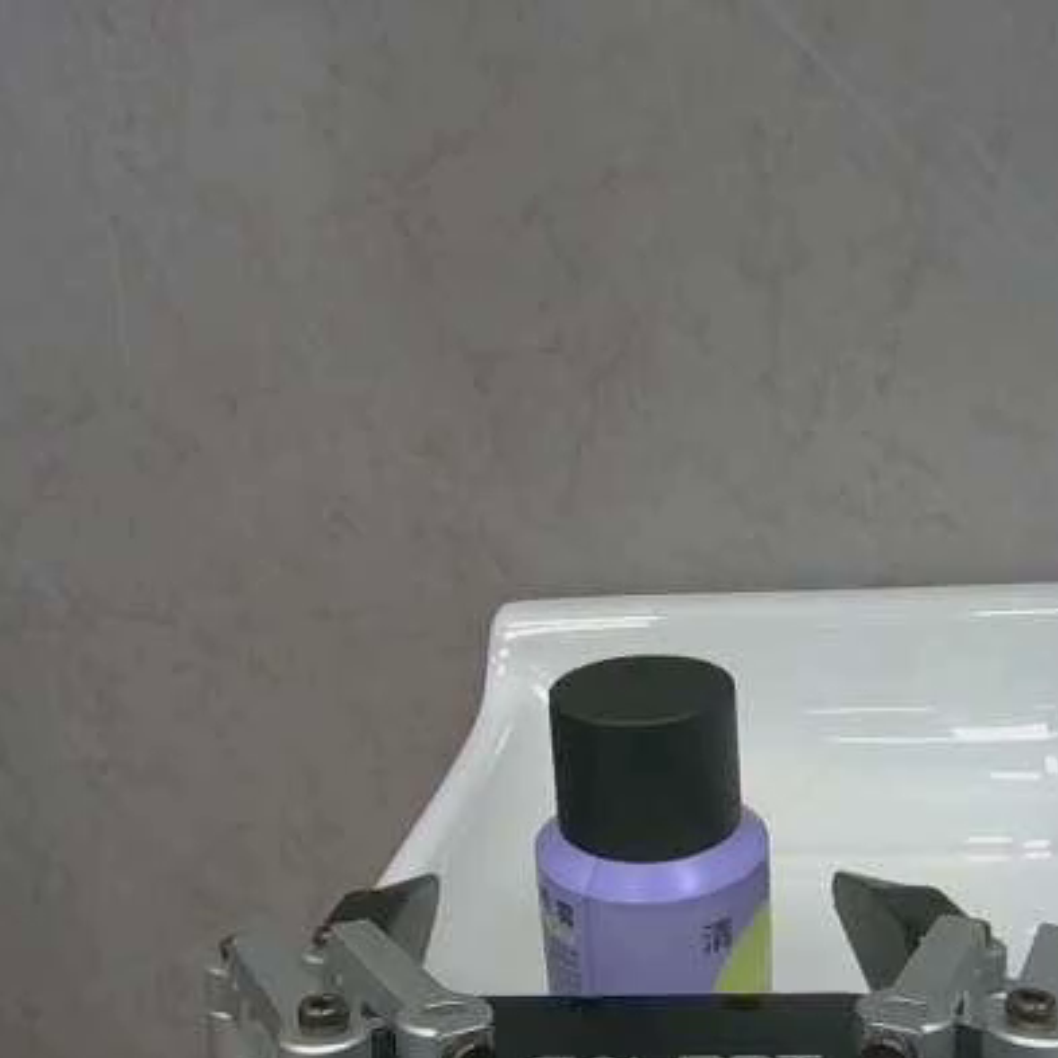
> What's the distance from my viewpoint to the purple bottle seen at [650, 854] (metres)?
0.179 metres from the camera.
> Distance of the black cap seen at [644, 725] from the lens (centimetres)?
Its depth is about 17.5 centimetres.
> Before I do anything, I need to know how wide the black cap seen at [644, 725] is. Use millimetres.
About 31 millimetres.
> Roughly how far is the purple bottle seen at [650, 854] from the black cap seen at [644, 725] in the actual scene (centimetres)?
approx 2.2 centimetres
